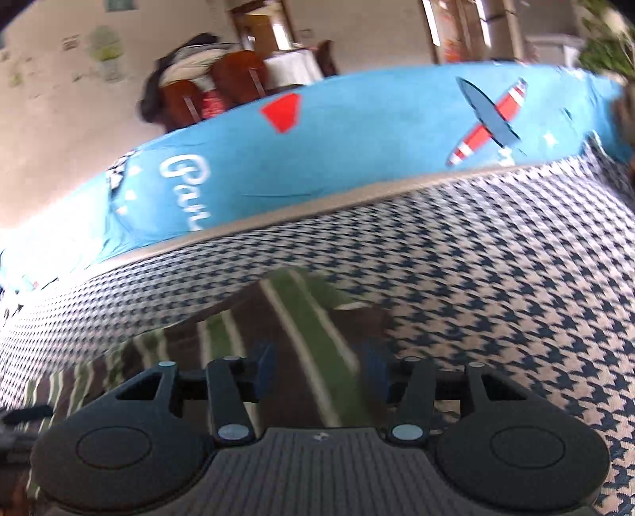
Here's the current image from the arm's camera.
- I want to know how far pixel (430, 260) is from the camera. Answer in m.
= 0.269
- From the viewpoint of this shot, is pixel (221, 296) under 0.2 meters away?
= nope
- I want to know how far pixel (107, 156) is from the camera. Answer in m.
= 1.245
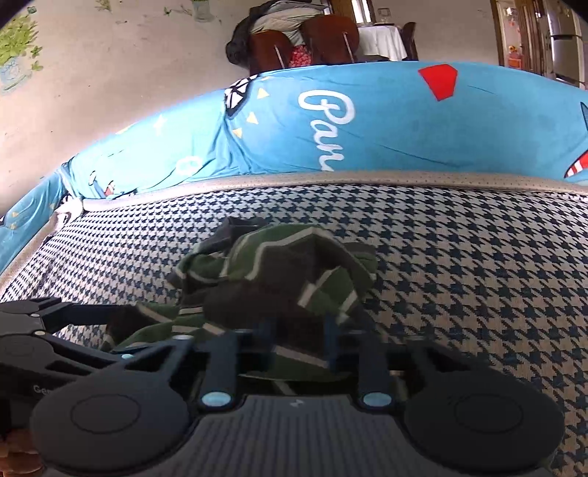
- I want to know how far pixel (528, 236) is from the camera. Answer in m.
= 0.219
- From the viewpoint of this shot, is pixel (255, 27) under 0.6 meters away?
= nope
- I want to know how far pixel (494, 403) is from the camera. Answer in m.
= 0.045
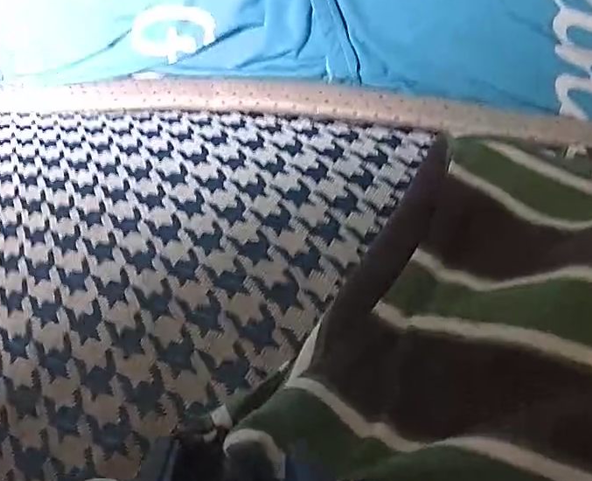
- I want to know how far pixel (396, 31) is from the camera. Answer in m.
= 0.385
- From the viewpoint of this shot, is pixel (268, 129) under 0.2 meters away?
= nope
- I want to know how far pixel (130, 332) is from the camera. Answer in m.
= 0.265
